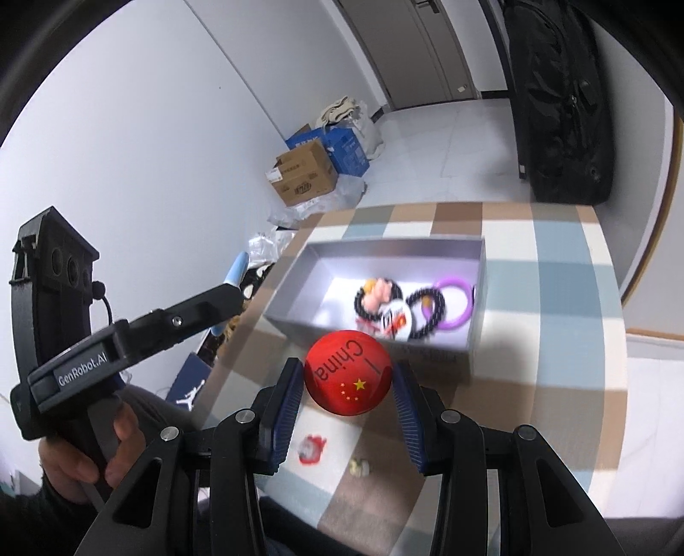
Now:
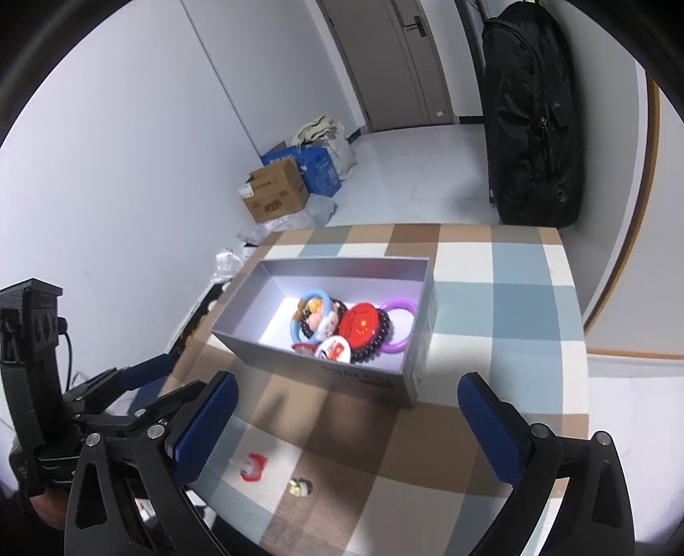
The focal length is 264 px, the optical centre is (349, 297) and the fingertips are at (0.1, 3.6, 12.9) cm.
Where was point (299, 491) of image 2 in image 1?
[359, 471]
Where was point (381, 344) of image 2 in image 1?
[438, 322]
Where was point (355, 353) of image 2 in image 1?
[413, 332]
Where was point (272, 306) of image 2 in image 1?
[322, 288]
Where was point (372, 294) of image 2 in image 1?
[423, 273]
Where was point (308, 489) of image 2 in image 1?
[369, 468]
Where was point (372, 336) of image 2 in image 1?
[428, 315]
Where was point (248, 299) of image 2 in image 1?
[298, 281]
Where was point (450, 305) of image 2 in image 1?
[498, 283]
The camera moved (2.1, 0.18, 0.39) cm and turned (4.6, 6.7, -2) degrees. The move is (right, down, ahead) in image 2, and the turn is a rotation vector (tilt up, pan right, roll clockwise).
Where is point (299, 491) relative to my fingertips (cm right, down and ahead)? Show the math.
In image 1: (359, 471)
Lens distortion: too large to triangulate
Depth: about 14.9 cm
Right of the camera: about -3.6 cm
Down from the camera: about 13.9 cm
From the fingertips = (right, down, depth) - fingertips = (-3.6, 13.9, 14.9) - (0.1, 3.6, 12.9) = (-3.7, 10.3, 2.0) cm
Between the fingers? no
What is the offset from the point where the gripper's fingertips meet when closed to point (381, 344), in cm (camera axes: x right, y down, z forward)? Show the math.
In image 1: (438, 322)
Lens distortion: too large to triangulate
Depth: about 20.5 cm
Right of the camera = (x - centre x) * depth / focal length = (381 - 349) * 20.5 / 264 = 2.5 cm
Down from the camera = (y - centre y) * depth / focal length = (344 - 297) * 20.5 / 264 = 3.6 cm
From the fingertips = (right, down, depth) - fingertips = (2.5, 3.6, 20.5) - (0.1, 3.6, 12.9) = (2.4, 0.0, 7.6) cm
Between the fingers? no
